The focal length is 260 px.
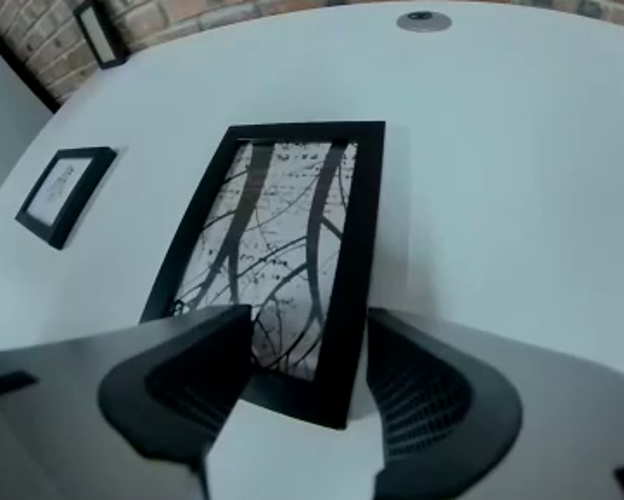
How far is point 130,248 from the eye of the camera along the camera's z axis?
17.4 cm

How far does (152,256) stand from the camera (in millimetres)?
166

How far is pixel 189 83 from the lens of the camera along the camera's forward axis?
25.0cm

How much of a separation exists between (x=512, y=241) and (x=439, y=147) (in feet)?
0.228

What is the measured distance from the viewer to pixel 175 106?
0.237m

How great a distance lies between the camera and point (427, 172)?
14.0 centimetres

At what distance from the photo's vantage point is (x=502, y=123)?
136 mm

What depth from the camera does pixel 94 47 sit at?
0.362 m

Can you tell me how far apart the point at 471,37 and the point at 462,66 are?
59 mm

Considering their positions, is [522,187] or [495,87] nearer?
[522,187]

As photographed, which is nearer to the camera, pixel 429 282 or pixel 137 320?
pixel 429 282

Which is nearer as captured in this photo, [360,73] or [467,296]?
[467,296]

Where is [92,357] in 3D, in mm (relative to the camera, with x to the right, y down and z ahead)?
(-63, 35, 64)

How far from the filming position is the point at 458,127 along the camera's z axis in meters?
0.144

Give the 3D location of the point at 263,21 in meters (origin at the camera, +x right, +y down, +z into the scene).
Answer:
(-0.072, -0.322, 0.280)

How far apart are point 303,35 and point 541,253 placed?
0.307 m

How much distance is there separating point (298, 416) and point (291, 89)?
0.227 metres
